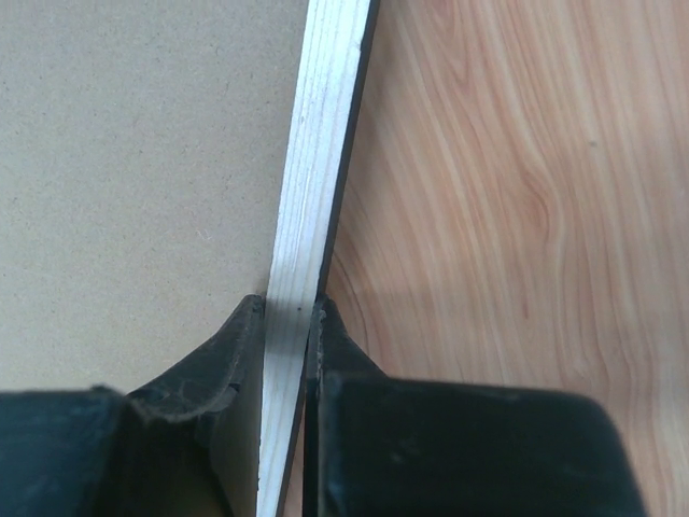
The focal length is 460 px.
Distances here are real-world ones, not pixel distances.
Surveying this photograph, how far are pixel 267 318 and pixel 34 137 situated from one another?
0.107 m

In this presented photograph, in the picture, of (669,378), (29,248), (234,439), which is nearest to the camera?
(234,439)

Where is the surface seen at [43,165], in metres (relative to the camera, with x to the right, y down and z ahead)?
(-0.110, -0.034, 0.158)

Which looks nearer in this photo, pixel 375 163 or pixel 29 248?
pixel 375 163

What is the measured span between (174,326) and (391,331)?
0.262 feet

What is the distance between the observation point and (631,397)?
0.495 ft

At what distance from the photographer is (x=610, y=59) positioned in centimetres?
12.4

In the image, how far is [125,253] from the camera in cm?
16.3

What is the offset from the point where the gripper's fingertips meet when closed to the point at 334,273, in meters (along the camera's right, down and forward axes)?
(0.017, -0.012, 0.004)

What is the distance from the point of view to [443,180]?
0.139 meters

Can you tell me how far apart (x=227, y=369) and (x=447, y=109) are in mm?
93

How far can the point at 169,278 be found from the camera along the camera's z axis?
6.42 inches

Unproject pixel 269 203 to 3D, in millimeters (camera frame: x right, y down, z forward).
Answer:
(-24, -18, 148)

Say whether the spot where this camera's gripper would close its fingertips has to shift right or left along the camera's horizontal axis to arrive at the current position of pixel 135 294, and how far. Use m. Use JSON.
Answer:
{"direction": "left", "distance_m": 0.059}

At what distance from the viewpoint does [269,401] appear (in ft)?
0.509

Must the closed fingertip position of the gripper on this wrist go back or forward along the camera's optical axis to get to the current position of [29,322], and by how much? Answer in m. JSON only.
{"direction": "forward", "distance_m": 0.031}

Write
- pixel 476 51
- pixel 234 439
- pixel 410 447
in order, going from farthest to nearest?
1. pixel 476 51
2. pixel 234 439
3. pixel 410 447

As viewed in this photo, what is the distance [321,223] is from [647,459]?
0.421 feet

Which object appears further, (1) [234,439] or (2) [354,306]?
(2) [354,306]

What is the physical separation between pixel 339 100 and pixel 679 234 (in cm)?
10.0

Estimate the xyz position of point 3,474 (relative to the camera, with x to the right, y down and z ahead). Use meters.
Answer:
(-0.023, 0.014, 0.028)

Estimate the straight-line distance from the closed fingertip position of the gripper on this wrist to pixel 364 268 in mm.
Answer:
30

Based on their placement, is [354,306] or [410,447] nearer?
[410,447]

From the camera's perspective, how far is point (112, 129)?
5.91 inches

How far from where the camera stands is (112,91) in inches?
5.75

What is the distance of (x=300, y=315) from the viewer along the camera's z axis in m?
0.148

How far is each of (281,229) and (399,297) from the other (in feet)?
0.144
